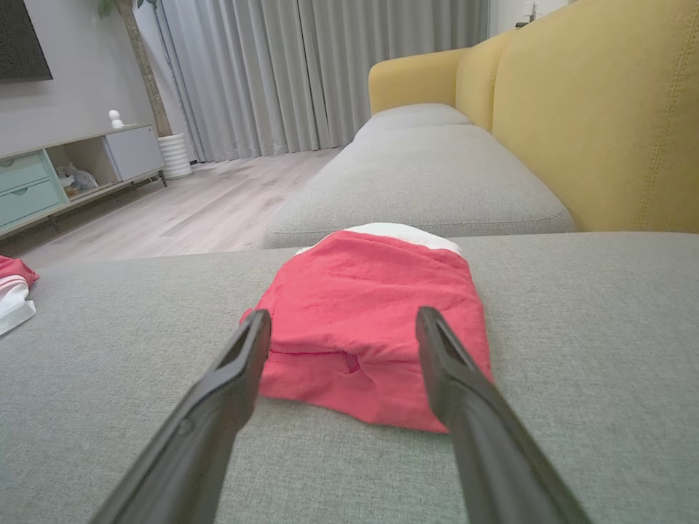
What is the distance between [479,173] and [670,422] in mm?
633

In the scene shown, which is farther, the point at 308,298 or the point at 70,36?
the point at 70,36

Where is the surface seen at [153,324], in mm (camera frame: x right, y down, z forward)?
(-179, 57, 317)

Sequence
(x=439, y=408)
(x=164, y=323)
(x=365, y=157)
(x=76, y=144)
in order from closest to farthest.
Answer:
1. (x=439, y=408)
2. (x=164, y=323)
3. (x=365, y=157)
4. (x=76, y=144)

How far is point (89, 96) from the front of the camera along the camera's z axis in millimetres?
2677

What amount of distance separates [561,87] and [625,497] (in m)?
0.836

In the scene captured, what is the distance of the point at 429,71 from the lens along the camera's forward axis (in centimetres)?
257.8

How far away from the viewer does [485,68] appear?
1.550 metres

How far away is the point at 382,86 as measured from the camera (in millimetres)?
2730

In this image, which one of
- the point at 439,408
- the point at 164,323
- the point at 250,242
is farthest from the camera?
the point at 250,242

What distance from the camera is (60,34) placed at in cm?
246.8

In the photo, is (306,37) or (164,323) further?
(306,37)

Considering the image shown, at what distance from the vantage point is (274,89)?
11.761 feet

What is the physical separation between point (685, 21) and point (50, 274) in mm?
896

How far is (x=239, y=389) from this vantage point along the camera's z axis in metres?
0.077

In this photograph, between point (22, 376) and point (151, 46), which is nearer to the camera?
point (22, 376)

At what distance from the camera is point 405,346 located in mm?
195

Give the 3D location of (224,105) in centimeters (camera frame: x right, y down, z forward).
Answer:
(-126.4, -158.3, 370.2)

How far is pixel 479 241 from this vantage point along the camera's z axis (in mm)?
413

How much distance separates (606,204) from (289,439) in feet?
2.046

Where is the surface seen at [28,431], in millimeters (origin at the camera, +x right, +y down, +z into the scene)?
(-218, 115, 221)

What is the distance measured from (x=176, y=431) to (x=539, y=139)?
101.7 cm

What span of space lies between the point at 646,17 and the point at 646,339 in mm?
505
